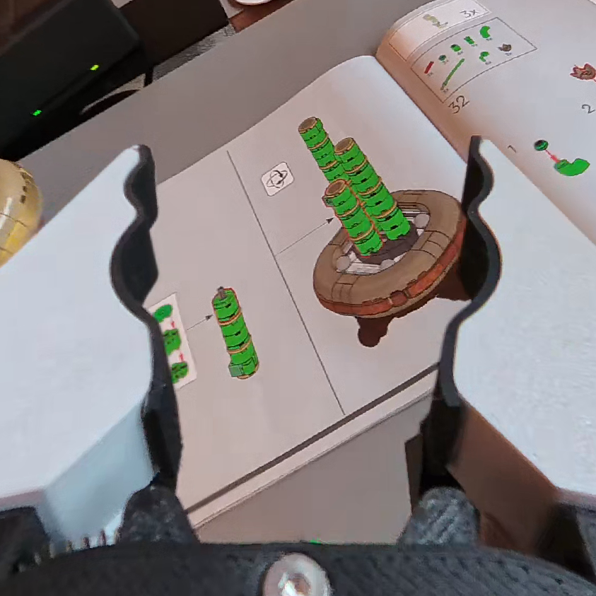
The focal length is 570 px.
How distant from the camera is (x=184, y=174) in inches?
12.44

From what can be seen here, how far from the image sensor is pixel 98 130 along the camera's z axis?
0.367 metres

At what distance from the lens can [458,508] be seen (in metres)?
0.064

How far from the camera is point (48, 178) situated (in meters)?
0.366

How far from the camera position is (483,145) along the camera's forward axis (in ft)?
0.404

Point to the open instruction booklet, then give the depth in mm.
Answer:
(538, 147), 231 mm

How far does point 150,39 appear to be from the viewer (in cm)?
39.0

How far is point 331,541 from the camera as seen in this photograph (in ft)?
0.715

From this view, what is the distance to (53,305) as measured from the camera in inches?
3.46
